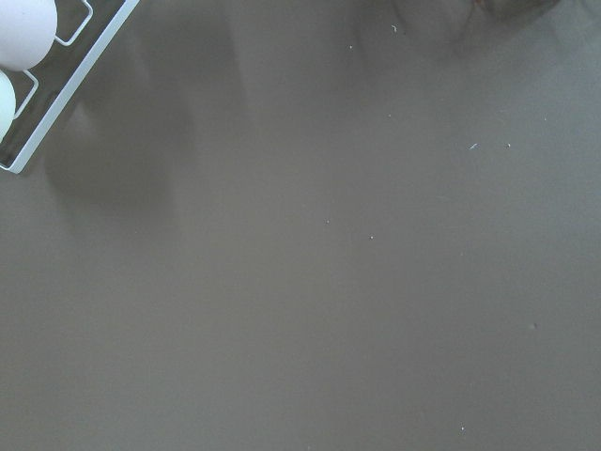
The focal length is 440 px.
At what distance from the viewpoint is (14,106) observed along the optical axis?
0.333 meters

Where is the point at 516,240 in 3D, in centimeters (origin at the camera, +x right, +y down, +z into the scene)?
(19.3, 1.1, 39.1)

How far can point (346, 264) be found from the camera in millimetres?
393

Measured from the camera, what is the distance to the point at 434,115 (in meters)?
0.406

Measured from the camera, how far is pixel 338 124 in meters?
0.408

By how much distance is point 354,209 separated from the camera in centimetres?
39.8

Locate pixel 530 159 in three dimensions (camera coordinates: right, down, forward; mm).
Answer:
(210, -63, 399)

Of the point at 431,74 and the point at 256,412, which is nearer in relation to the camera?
the point at 256,412

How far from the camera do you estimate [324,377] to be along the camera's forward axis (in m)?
0.382

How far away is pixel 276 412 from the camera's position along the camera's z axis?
1.246ft

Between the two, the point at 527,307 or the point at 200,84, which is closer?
the point at 527,307

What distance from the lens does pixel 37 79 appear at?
1.360 feet

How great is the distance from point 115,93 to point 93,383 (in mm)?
268

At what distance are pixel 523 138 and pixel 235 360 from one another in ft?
1.083

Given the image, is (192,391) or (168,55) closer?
(192,391)

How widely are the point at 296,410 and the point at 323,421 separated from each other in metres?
0.025

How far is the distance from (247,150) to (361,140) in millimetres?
106

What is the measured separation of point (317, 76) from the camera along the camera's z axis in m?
0.414

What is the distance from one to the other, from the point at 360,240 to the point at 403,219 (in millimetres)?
44

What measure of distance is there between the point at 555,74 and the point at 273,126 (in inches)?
10.57

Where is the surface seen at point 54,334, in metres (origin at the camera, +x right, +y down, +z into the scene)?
(-0.221, 0.095, 0.392)
